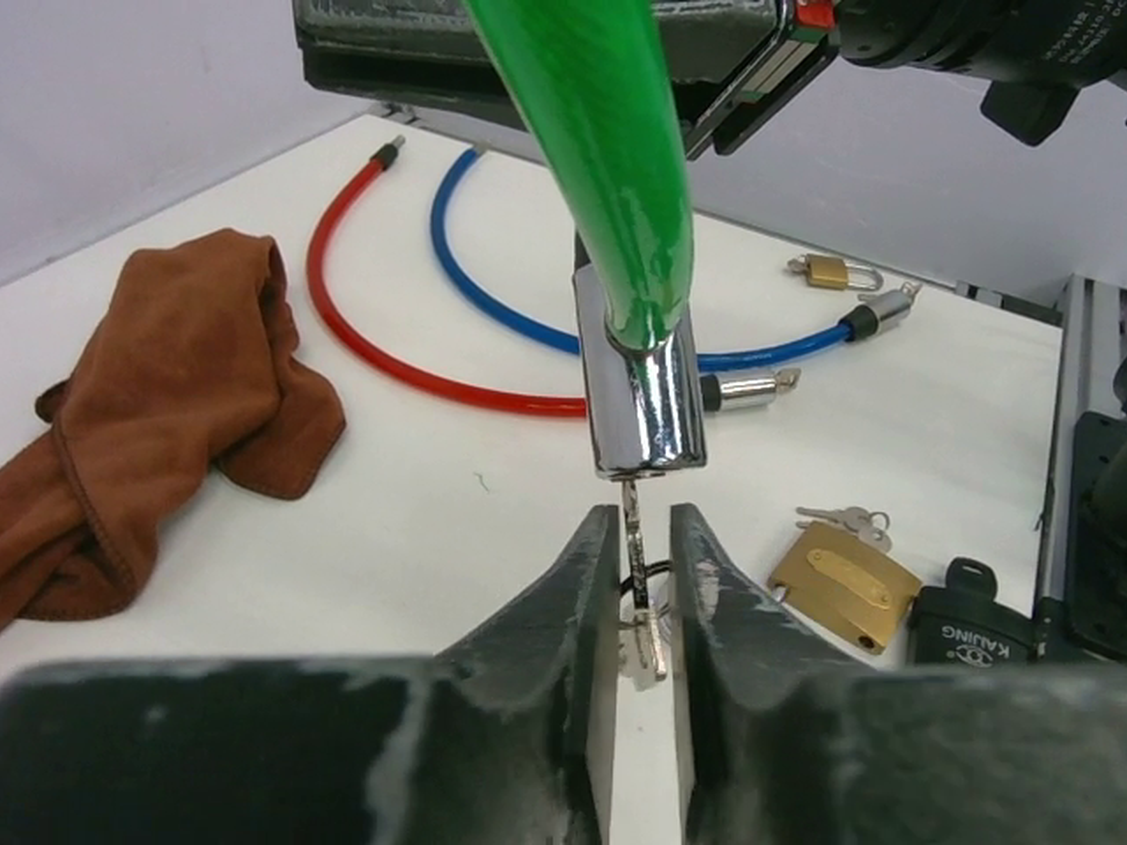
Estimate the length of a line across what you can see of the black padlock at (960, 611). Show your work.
Physical size ≈ 5.5 cm
Edges: (913, 608), (1026, 617)
Size in the image = sqrt((1026 - 913)^2 + (617 - 608)^2) = 113 px
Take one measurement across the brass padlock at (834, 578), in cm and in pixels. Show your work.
Physical size ≈ 6.5 cm
Edges: (790, 550), (900, 620)
Size in the image = sqrt((900 - 790)^2 + (620 - 550)^2) = 130 px
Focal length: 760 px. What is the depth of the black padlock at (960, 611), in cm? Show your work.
Depth = focal length * physical size / size in the image = 760 * 5.5 / 113 = 37.0 cm
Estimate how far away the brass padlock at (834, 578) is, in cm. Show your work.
Depth = focal length * physical size / size in the image = 760 * 6.5 / 130 = 38.0 cm
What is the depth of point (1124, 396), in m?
0.400
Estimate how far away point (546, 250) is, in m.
0.627
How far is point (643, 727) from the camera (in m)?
0.345
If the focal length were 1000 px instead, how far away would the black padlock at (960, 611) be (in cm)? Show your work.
Depth = focal length * physical size / size in the image = 1000 * 5.5 / 113 = 48.7 cm
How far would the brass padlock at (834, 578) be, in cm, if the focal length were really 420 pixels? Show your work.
Depth = focal length * physical size / size in the image = 420 * 6.5 / 130 = 21.0 cm
